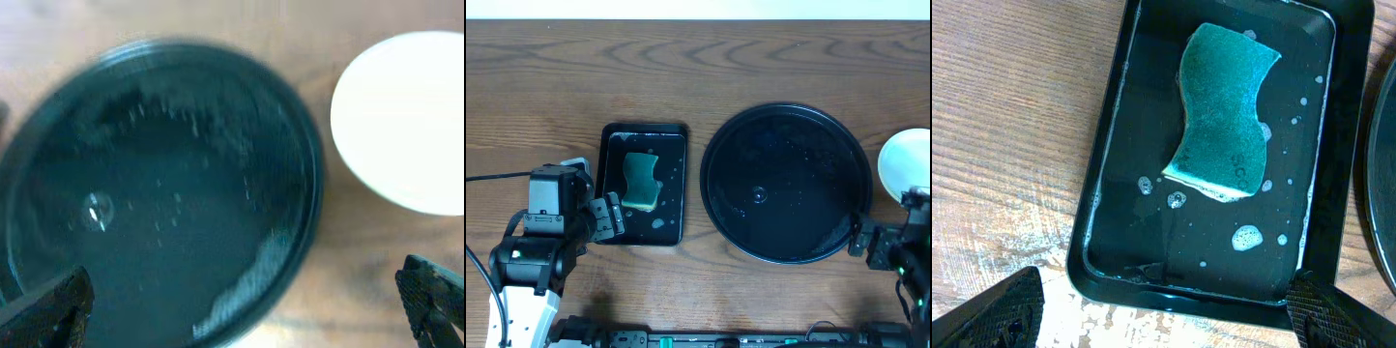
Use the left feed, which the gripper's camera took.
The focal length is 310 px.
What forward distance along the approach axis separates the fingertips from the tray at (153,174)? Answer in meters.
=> 0.236 meters
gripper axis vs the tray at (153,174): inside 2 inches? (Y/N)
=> N
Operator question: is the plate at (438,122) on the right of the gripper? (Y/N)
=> Y
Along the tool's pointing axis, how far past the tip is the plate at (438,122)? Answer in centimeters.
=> 23.6 centimeters
